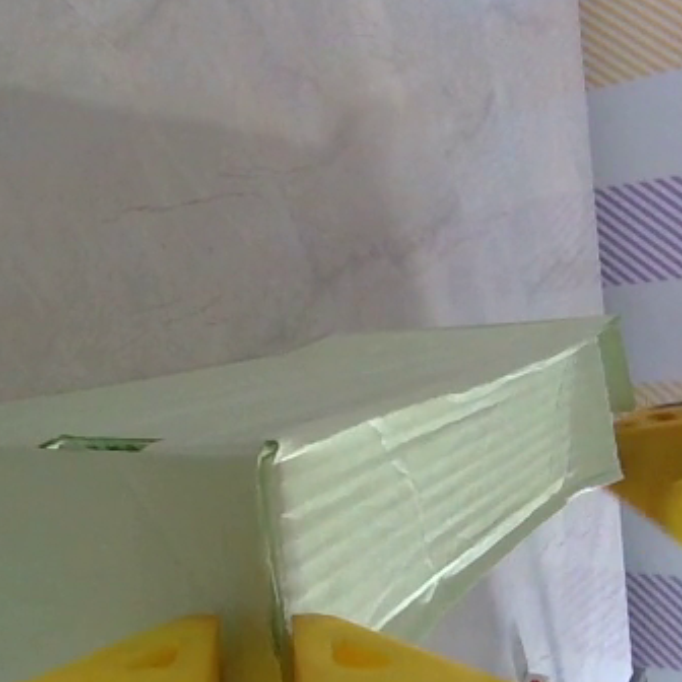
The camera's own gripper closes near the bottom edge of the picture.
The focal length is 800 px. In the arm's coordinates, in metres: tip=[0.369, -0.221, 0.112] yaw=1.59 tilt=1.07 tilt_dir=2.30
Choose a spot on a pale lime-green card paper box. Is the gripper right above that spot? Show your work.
Pale lime-green card paper box: at (114, 538)
Where the gripper would land: (19, 623)
Gap right in the image ≈ -0.005 m, ignoring height (the point only appears right of the landing spot because of the viewpoint)
Gap up in the image ≈ 0.013 m
Image right, in the arm's axes = (cos(yaw), sin(yaw)) = (cos(1.59), sin(1.59)) = (-0.019, 1.000)
Image up, in the arm's axes = (-sin(yaw), cos(yaw)) = (-1.000, -0.019)
Move = gap right * image right + gap up * image up = -0.005 * (-0.019, 1.000) + 0.013 * (-1.000, -0.019) = (-0.013, -0.005) m
New position = tip + move = (0.369, -0.221) + (-0.013, -0.005) = (0.356, -0.226) m
Length of the move = sqrt((-0.013)^2 + (-0.005)^2) = 0.014 m
Lined up (within 0.02 m)? 0.014 < 0.02, so yes
